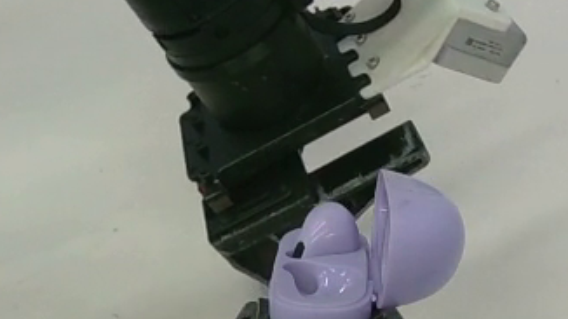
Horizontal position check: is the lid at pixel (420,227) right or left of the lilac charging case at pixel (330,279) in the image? right
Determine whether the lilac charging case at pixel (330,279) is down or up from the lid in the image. down
